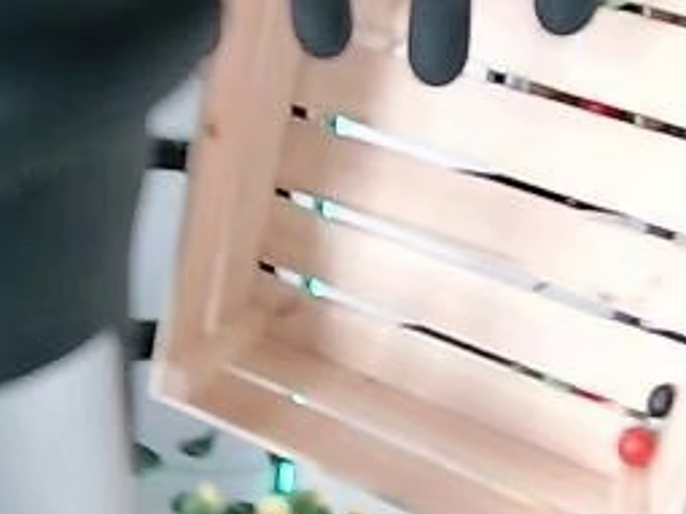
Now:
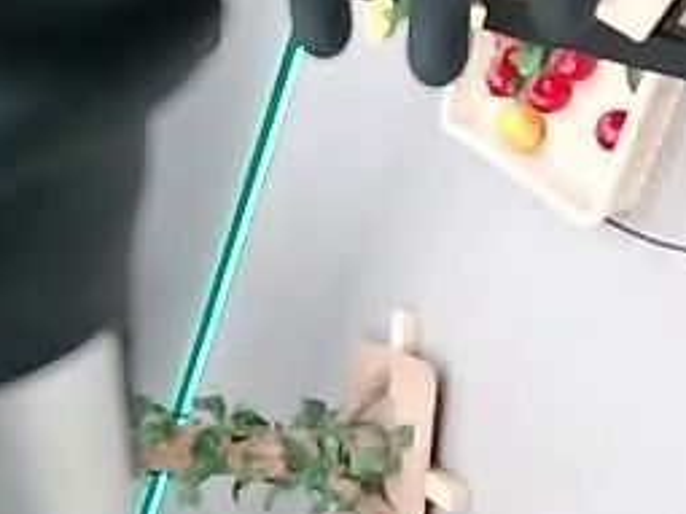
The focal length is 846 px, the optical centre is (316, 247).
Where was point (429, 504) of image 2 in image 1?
out of view
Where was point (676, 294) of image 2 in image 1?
out of view
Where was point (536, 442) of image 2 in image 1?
out of view
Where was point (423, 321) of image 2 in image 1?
out of view
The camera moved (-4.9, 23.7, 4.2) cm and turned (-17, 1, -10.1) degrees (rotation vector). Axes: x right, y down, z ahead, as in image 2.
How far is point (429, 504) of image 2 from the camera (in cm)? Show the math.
In image 1: out of view, so can't triangulate
Depth ≈ 140.8 cm
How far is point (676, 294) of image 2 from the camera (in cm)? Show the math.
In image 1: out of view, so can't triangulate
Depth ≈ 101.9 cm
